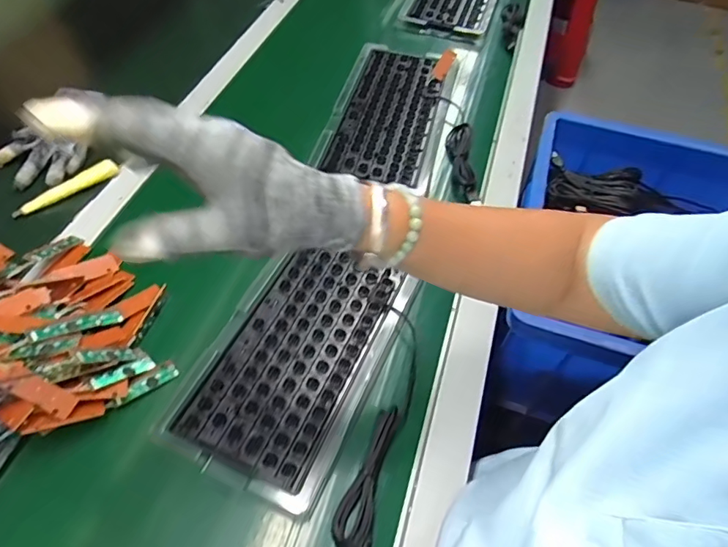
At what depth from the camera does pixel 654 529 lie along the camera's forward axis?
0.759 feet

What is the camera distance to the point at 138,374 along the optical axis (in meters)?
0.467

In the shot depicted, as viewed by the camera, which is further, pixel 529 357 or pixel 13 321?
pixel 529 357

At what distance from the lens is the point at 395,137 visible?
0.682 meters

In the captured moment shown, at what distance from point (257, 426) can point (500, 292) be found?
23.5 centimetres

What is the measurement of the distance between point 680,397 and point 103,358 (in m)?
0.436

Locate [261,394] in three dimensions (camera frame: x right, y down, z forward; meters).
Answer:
(-0.092, 0.108, 0.454)

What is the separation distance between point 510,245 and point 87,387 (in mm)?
370

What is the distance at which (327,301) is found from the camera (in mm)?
513

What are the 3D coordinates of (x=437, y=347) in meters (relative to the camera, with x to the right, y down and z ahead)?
(0.073, 0.073, 0.497)

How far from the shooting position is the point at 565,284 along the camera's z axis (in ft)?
1.246

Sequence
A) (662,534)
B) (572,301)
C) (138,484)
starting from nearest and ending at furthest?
(662,534), (572,301), (138,484)

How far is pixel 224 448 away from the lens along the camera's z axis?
423 mm

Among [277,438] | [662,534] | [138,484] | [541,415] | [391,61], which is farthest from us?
[391,61]

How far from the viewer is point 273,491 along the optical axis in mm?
404

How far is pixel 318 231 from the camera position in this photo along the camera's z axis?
0.286 metres

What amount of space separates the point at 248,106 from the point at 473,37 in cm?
68.0

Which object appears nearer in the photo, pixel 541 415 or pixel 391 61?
pixel 541 415

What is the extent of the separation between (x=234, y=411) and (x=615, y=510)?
0.307 metres

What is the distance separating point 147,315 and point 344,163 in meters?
0.303

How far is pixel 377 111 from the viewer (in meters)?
0.717

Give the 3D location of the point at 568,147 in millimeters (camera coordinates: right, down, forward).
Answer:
(313, -192, 770)

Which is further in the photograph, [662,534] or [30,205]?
[30,205]
